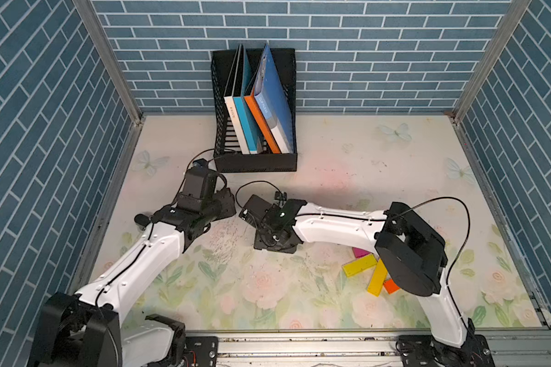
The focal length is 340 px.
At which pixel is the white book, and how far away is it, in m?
(231, 104), 0.862 m
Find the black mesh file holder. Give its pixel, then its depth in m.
(227, 154), 1.124 m
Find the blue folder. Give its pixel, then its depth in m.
(270, 100), 0.903 m
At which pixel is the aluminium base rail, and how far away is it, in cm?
(338, 353), 76.9 cm
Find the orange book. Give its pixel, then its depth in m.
(274, 149), 1.013 m
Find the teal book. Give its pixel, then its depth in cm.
(247, 115), 89.8 cm
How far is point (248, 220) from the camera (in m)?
0.737
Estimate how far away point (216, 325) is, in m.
0.797
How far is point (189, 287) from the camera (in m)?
0.851
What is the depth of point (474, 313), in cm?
81.8
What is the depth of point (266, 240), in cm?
82.0
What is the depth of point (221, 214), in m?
0.781
